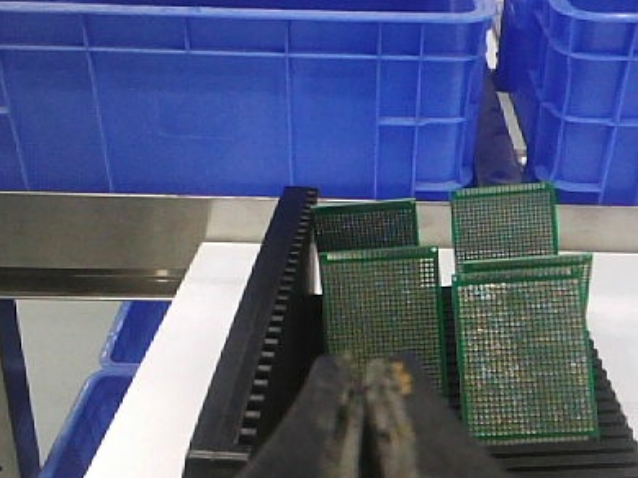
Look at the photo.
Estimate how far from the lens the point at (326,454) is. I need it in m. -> 0.092
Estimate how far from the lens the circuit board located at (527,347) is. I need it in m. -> 0.365
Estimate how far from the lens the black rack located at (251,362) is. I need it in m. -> 0.311
